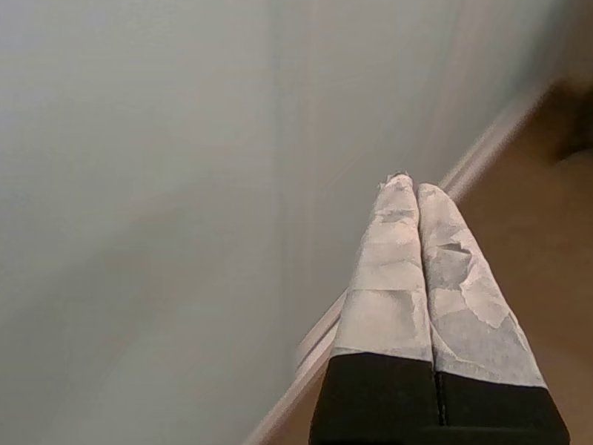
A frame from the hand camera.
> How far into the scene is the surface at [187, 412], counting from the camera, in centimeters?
56 centimeters
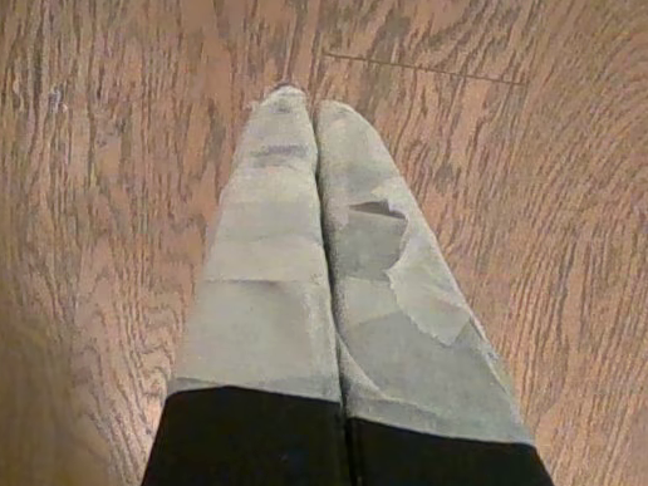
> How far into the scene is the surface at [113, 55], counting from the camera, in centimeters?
49 centimeters
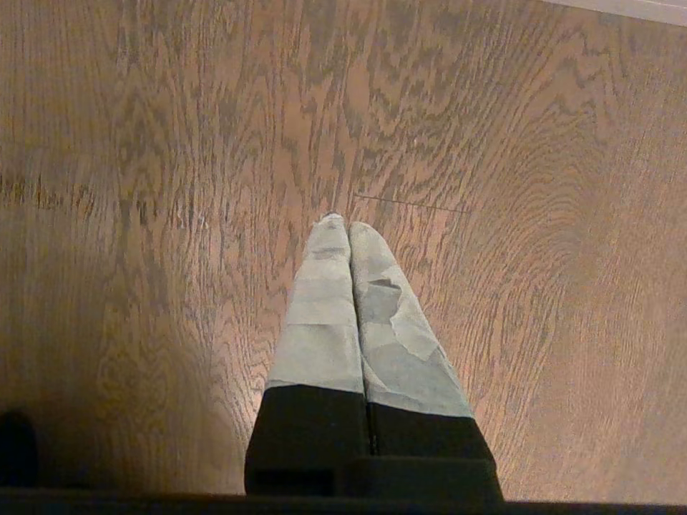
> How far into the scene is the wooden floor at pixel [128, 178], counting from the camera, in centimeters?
48 centimeters
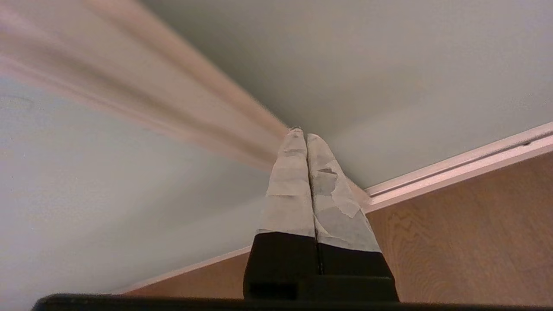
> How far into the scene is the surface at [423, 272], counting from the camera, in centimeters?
71 centimeters
